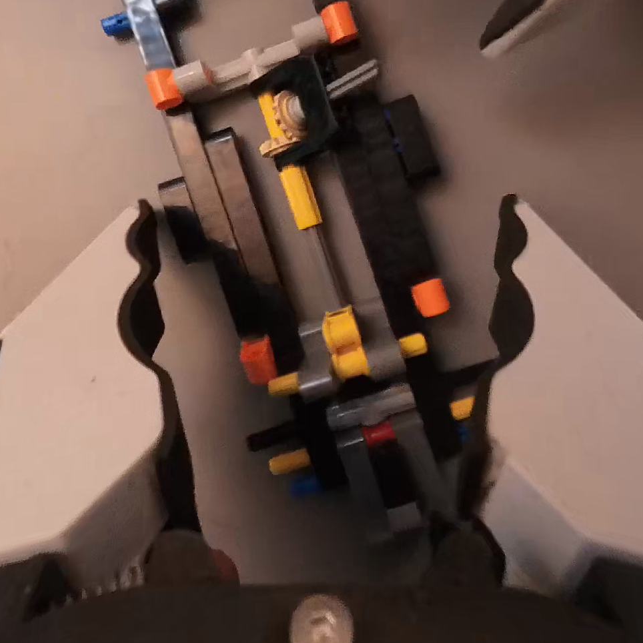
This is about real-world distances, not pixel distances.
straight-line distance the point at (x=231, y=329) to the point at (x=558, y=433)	100 mm
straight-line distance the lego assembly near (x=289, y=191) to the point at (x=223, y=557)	106 mm
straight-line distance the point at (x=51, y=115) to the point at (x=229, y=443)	106 mm
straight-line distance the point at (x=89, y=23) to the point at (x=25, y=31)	18 mm
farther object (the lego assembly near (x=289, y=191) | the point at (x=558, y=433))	the lego assembly near (x=289, y=191)
